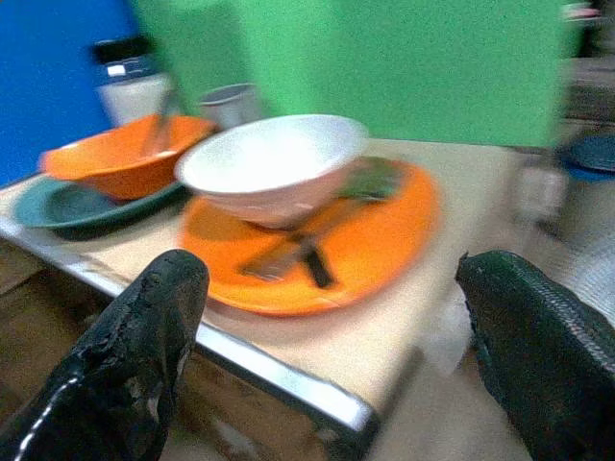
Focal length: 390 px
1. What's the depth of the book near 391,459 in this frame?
I'd need a view that shows the book, and this one doesn't.
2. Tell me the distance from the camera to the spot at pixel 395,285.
About 26.1 centimetres from the camera.
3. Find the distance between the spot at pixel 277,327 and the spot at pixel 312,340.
Just about 2.7 centimetres.
